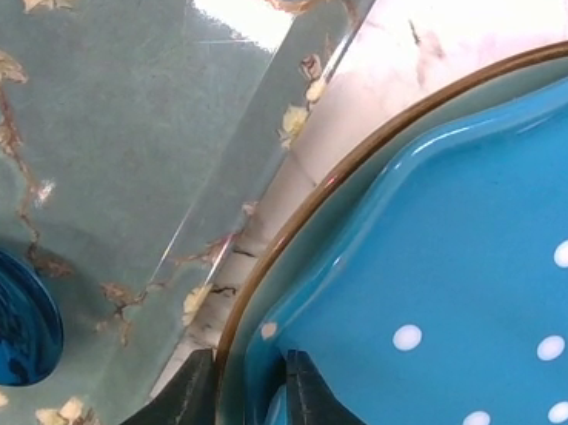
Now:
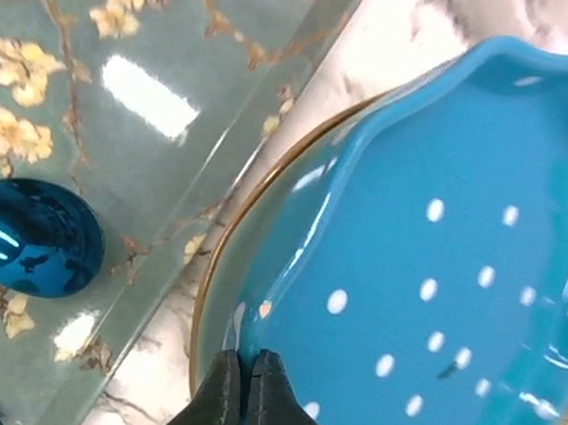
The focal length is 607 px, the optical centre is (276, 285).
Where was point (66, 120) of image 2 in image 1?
[0, 139]
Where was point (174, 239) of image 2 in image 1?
[172, 286]
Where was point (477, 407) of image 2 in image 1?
out of view
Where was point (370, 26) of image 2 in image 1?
out of view
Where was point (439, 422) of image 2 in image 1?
out of view
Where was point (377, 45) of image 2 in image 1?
out of view
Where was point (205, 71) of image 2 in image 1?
[193, 42]
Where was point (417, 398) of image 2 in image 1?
out of view
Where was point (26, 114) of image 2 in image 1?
out of view
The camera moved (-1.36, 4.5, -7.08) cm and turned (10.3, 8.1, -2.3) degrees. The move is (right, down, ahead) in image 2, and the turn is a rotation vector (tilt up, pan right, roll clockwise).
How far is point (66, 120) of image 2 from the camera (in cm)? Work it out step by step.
Match in image 1: (0, 139)
Lens distortion: small
Corrected for the turn = (0, 139) rotated by (-10.3, -8.1, 2.3) degrees = (-97, 231)
Parallax in x = -97 - 66 = -163 px
Pixels from centre = -97 - 276 = -373 px
Depth = (focal length * move right - pixels from centre * move ahead) / parallax = (607 * (-1.36) - (-373) * (-7.08)) / (-163) = (-825.52 - 2640.84) / (-163) = -3466.36 / (-163) = 21.3 cm
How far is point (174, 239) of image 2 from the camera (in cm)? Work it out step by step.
Match in image 1: (172, 286)
Lens distortion: small
Corrected for the turn = (172, 286) rotated by (-10.3, -8.1, 2.3) degrees = (76, 392)
Parallax in y = 392 - 239 = 153 px
Pixels from centre = 392 - 285 = 107 px
Depth = (focal length * move down - pixels from centre * move ahead) / parallax = (607 * 4.5 - 107 * (-7.08)) / 153 = (2731.5 - (-757.56)) / 153 = 3489.06 / 153 = 22.8 cm
